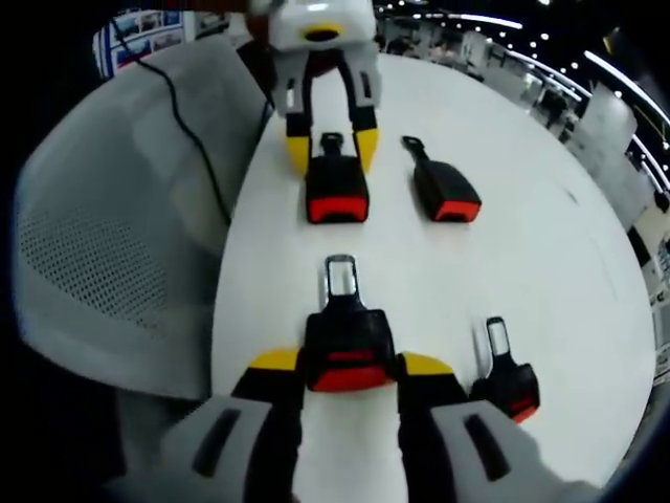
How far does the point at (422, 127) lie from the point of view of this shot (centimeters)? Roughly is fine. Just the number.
30
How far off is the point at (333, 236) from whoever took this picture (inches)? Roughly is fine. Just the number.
7
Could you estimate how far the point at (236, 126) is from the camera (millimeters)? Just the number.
235
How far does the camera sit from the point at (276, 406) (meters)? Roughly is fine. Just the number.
0.06
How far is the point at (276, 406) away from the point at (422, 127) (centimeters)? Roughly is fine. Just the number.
39
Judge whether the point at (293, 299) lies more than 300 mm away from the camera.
nope
